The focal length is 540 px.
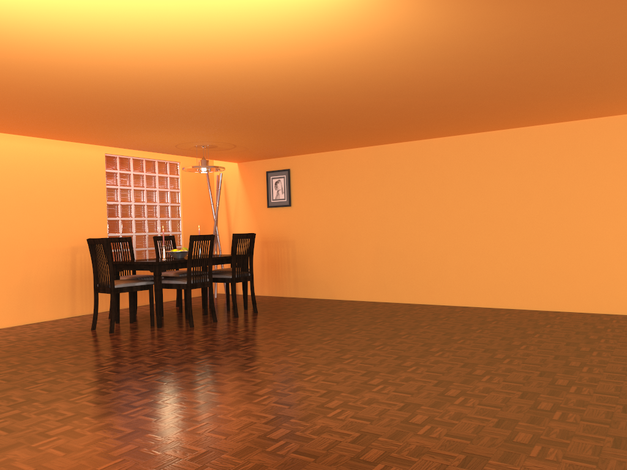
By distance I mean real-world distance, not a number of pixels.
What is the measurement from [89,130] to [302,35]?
9.08 feet

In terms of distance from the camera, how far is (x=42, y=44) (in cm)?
254

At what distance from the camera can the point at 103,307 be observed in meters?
5.85

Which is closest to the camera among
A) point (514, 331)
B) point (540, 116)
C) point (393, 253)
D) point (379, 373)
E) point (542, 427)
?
point (542, 427)

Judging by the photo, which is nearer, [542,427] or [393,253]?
[542,427]

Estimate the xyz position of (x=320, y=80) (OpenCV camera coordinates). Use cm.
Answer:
(4, -93, 328)

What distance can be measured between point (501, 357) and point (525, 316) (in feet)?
5.33

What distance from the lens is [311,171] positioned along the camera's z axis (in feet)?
21.1

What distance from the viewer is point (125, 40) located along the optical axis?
251cm

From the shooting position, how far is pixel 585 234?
4816 millimetres

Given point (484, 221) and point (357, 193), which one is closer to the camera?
point (484, 221)

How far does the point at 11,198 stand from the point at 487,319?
4459 millimetres

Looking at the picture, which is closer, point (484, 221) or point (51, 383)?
point (51, 383)

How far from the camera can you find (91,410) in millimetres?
2530

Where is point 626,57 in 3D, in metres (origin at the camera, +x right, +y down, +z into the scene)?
(1.74, -0.98, 3.01)

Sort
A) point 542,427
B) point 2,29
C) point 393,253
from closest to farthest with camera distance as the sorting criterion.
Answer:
point 542,427 < point 2,29 < point 393,253

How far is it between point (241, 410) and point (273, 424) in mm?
243

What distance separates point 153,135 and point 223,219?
242 centimetres

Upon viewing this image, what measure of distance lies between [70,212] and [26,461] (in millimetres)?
3995

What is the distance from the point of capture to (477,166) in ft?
17.5

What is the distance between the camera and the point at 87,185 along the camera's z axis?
5730 millimetres

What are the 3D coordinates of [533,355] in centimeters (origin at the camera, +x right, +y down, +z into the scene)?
(135, 74, 334)

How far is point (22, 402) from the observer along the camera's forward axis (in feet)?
8.84
